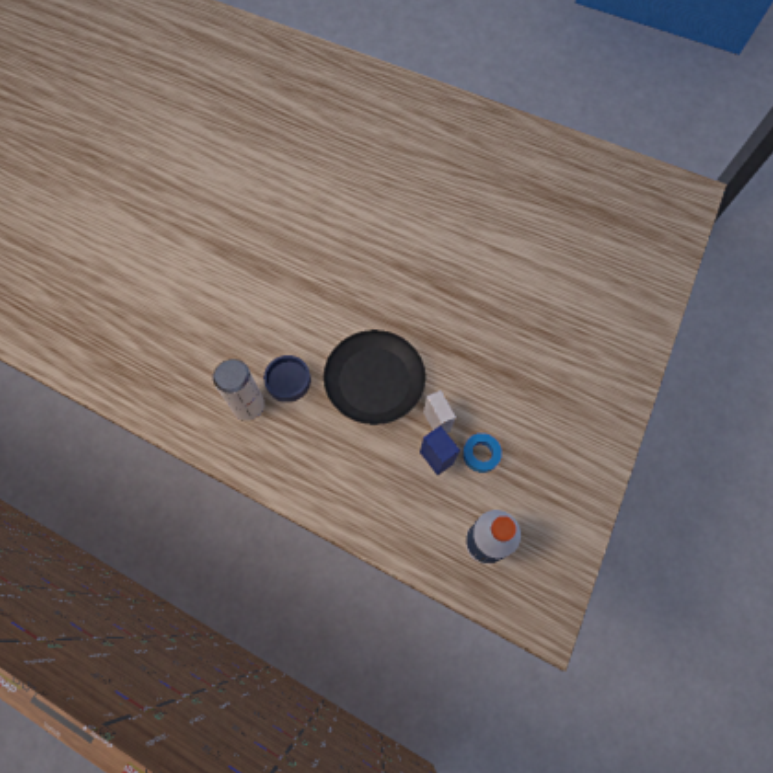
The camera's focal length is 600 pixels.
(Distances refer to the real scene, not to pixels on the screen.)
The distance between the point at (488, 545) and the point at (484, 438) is 194 mm.
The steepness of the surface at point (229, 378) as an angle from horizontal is 1 degree.
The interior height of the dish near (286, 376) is 18 mm.
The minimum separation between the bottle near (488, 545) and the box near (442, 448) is 88 mm.
